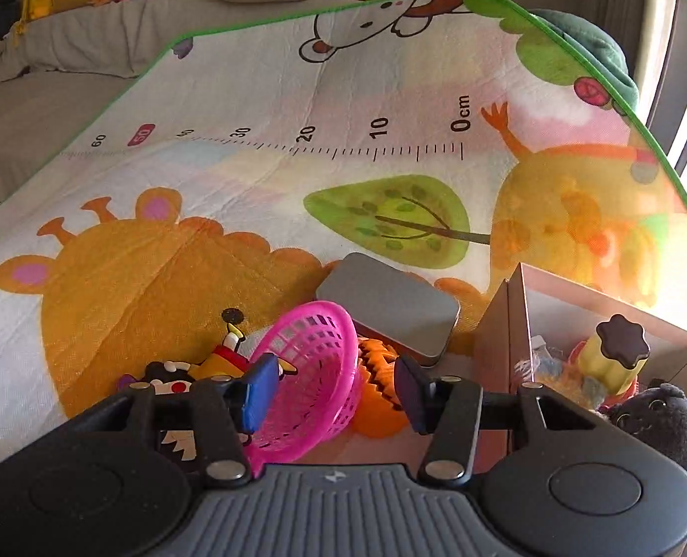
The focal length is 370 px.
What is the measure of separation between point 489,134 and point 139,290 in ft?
1.132

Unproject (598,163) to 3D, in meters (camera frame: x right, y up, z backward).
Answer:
(0.246, 0.110, -0.283)

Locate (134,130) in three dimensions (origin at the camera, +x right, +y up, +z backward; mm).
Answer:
(-358, 255, -526)

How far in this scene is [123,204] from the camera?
27.6 centimetres

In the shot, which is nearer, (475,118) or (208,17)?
(475,118)

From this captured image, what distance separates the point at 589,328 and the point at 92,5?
172.4 centimetres

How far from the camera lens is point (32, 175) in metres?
0.511

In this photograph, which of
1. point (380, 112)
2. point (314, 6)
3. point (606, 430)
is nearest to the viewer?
point (606, 430)

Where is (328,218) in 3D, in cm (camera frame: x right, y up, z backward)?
(-1.3, 5.3, -32.9)

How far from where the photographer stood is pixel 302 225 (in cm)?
30.9

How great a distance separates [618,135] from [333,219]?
302 mm

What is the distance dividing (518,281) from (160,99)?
24.84 inches

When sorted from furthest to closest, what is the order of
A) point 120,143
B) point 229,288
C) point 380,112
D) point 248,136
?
1. point 120,143
2. point 248,136
3. point 380,112
4. point 229,288

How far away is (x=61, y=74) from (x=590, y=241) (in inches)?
63.87

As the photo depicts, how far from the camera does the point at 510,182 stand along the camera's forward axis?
12.87 inches

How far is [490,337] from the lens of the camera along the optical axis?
20.7cm

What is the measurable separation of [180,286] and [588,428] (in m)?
0.237

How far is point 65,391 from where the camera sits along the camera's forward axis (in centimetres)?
15.8

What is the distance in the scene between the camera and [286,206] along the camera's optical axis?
33.0cm

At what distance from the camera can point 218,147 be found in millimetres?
427

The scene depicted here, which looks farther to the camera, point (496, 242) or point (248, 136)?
point (248, 136)

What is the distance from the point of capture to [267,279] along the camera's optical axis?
25.2 centimetres

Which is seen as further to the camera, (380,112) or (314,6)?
(314,6)
